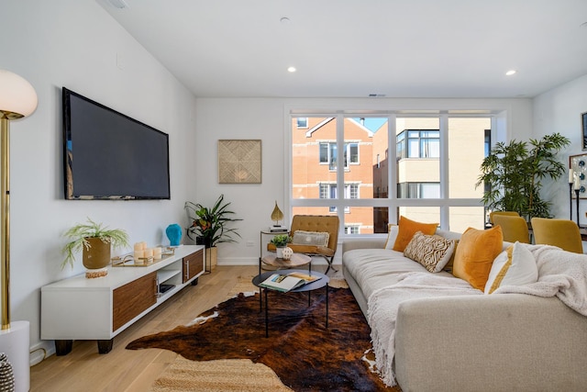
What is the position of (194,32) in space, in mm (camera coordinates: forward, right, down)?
(2871, -976, -1616)

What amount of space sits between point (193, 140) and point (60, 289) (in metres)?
3.12

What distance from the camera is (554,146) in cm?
413

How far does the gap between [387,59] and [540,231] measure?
2.44 m

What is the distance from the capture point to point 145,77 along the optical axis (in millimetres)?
3215

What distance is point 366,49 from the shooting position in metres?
3.19

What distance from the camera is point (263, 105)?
4.76 metres

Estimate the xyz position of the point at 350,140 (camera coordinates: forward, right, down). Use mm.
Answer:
(5008, 990, -950)

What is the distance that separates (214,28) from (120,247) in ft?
7.45

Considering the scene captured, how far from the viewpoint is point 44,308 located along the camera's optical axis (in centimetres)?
188

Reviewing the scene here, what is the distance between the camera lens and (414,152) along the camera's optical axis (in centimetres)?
499

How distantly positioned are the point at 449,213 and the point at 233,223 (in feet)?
12.0

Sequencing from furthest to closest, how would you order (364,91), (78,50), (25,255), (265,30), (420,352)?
(364,91) → (265,30) → (78,50) → (25,255) → (420,352)

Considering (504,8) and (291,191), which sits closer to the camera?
(504,8)

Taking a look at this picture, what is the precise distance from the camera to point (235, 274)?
13.5 feet

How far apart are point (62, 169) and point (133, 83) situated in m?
1.33

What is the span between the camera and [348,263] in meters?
3.14

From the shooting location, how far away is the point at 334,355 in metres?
1.94

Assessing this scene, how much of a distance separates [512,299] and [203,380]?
1.72 meters

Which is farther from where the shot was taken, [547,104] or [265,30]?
[547,104]

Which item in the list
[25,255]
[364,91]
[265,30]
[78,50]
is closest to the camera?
[25,255]

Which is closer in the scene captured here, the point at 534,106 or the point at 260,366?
the point at 260,366

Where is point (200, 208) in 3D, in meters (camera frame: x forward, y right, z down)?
(4.63, -1.49, 0.20)
